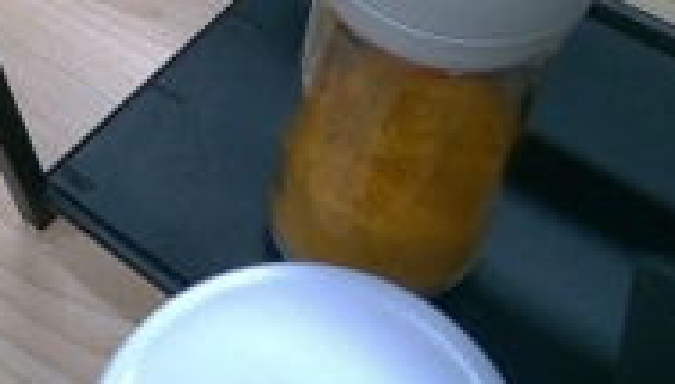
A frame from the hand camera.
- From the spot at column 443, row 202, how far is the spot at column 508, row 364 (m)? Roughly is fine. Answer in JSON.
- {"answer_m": 0.06}
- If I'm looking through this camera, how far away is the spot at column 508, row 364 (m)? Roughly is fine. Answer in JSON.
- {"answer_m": 0.24}
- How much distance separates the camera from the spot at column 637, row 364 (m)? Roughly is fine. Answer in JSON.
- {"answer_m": 0.10}
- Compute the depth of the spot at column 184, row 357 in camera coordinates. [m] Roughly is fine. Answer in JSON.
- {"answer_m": 0.10}
